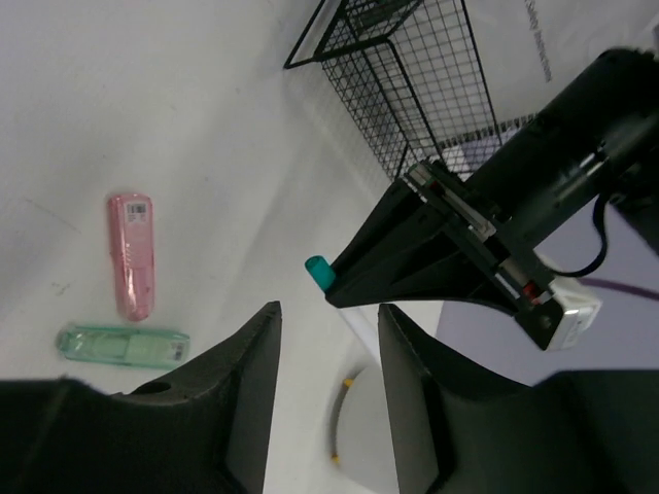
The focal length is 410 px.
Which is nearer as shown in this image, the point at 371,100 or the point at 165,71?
the point at 165,71

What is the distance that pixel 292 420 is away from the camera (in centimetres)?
41.4

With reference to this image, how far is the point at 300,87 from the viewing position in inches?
16.19

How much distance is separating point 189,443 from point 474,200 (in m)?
0.179

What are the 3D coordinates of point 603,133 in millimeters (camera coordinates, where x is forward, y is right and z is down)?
(202, 136, -59)

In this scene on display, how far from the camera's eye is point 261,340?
106 mm

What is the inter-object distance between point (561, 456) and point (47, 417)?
1.69 inches

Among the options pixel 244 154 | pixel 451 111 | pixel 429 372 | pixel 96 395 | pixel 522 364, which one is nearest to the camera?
pixel 96 395

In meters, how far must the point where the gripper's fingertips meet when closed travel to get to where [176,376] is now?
0.073

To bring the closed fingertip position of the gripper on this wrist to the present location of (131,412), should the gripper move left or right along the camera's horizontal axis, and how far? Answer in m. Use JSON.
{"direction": "left", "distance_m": 0.019}

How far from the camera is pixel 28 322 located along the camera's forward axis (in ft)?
0.741

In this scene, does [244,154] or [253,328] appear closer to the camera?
[253,328]

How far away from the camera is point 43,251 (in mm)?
231

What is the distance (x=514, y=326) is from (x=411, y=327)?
628 mm

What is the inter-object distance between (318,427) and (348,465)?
54mm

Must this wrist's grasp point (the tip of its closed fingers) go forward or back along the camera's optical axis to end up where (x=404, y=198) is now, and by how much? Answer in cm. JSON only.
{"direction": "forward", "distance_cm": 8.1}

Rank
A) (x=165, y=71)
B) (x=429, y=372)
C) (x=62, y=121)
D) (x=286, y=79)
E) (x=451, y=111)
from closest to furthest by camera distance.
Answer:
(x=429, y=372) → (x=62, y=121) → (x=165, y=71) → (x=286, y=79) → (x=451, y=111)

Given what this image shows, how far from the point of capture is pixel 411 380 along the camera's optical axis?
8.2 cm

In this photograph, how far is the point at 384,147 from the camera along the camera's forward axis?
55.3 cm

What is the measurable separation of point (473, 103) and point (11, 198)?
0.431m

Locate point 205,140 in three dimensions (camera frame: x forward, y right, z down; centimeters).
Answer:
(32.0, -10.2, -8.7)

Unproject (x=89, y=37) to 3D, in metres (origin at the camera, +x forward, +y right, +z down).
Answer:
(0.249, -0.152, -0.132)

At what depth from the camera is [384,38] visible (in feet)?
1.084

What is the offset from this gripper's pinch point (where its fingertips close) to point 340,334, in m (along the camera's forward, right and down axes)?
(0.331, 0.009, 0.077)

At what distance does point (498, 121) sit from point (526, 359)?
1.243 feet

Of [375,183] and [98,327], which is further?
[375,183]

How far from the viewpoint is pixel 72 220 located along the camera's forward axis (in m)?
0.243
